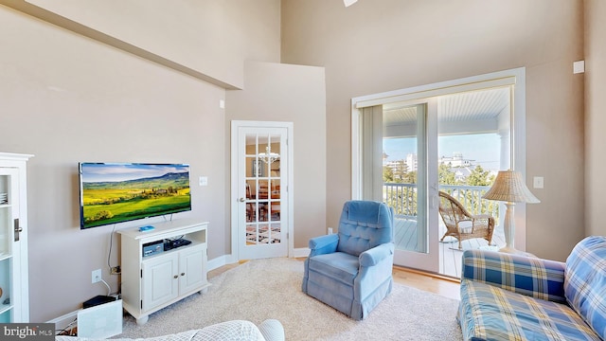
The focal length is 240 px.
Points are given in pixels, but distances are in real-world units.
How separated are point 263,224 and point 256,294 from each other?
3.87ft

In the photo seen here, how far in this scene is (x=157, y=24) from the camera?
8.25ft

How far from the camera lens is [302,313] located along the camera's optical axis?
7.19ft

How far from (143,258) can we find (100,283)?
0.56 meters

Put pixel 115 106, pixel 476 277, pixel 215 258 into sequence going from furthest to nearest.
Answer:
pixel 215 258 > pixel 115 106 > pixel 476 277

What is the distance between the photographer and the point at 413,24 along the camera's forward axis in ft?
9.95

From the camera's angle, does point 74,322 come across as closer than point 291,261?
Yes

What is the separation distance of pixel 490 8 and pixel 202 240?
13.2 feet

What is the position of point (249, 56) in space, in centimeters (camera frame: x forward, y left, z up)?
(369, 83, 178)

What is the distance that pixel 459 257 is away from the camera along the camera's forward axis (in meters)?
3.55

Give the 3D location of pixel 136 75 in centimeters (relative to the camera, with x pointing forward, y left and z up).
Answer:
(249, 174, 100)

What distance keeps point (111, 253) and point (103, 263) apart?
0.33 feet

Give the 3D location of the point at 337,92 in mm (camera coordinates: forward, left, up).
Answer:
(3666, -535, 1209)

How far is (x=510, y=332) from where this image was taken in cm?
123

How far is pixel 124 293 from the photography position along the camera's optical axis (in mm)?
2191

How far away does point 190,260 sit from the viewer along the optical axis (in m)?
2.44

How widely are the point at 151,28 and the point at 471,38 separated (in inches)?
137

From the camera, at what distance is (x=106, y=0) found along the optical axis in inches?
83.8

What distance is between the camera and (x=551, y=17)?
2.29 m

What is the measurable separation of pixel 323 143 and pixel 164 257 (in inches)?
101

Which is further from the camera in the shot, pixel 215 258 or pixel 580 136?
pixel 215 258

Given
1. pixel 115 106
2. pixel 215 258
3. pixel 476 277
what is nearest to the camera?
pixel 476 277

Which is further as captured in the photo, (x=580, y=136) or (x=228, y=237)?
(x=228, y=237)
